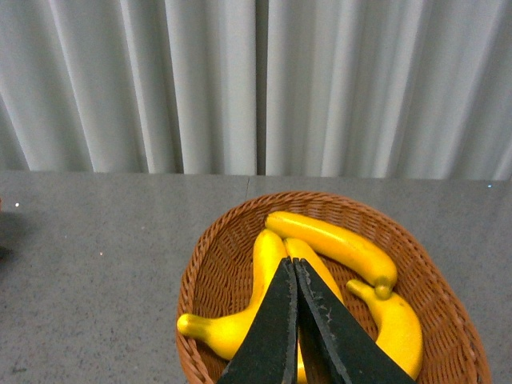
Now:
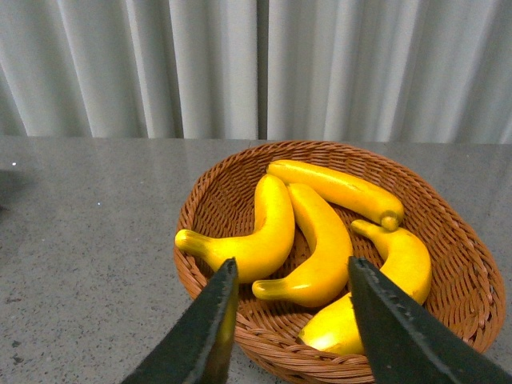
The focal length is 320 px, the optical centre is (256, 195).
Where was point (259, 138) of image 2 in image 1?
[258, 172]
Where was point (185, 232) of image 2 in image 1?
[186, 317]
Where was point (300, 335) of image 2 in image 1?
out of view
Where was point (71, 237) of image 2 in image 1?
[75, 294]
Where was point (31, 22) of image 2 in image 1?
[35, 64]
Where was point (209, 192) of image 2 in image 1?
[209, 253]
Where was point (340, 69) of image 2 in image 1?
[337, 109]
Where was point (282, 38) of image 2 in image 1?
[280, 81]
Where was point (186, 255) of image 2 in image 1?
[187, 338]
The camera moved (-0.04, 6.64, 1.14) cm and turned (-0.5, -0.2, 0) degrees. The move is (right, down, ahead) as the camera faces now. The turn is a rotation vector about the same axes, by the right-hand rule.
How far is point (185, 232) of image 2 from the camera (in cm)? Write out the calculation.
In image 1: (186, 317)
Lens distortion: small
Corrected for the turn = (186, 317) rotated by (0.5, 0.2, 0) degrees = (187, 314)
Shift in y = 314 - 232 = 82 px
Pixels from centre = 314 - 195 = 119 px
Depth = (focal length · move down - pixels from centre · move ahead) / shift = (320 · 6.64 - 119 · 1.14) / 82 = (2124.8 - 135.66) / 82 = 1989.14 / 82 = 24.3 cm
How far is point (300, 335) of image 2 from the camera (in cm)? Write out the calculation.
In image 1: out of view, so can't triangulate
Depth ≈ 21.1 cm
